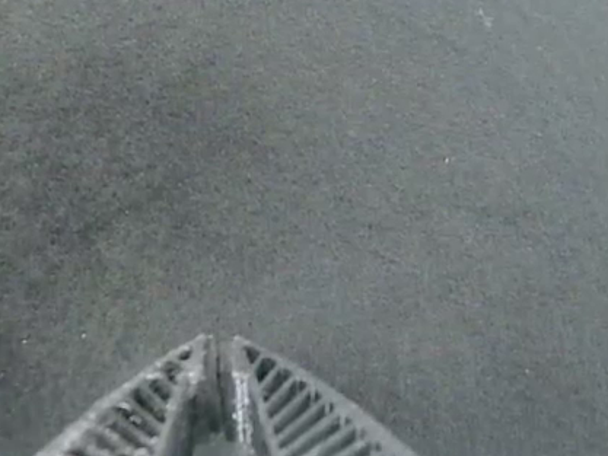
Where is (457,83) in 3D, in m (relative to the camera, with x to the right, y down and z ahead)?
(0.055, -0.052, 0.247)

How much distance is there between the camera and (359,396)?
7.06 inches

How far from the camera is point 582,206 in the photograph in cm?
23.5

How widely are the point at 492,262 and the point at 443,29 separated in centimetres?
9.8

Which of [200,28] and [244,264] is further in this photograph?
[200,28]

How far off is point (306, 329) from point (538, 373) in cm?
7.1

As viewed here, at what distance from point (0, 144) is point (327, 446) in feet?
0.447

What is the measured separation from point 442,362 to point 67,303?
10.5cm

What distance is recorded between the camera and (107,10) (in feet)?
0.722

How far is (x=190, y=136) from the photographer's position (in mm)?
205

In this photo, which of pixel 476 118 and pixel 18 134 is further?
pixel 476 118

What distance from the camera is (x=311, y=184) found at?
209mm

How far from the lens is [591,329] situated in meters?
0.211

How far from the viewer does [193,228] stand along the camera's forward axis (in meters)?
0.190

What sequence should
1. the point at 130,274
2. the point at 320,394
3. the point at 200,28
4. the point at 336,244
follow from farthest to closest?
the point at 200,28, the point at 336,244, the point at 130,274, the point at 320,394

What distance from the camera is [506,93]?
0.252 m

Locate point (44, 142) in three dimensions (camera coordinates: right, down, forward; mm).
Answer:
(-75, -25, 190)

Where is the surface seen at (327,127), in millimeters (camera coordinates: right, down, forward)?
(8, -33, 221)

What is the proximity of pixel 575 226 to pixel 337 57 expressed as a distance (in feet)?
0.327

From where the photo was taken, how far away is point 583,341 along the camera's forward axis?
0.683ft

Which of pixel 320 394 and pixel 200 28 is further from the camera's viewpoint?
pixel 200 28

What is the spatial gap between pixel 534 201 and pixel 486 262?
0.110ft

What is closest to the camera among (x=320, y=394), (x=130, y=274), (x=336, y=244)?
(x=320, y=394)
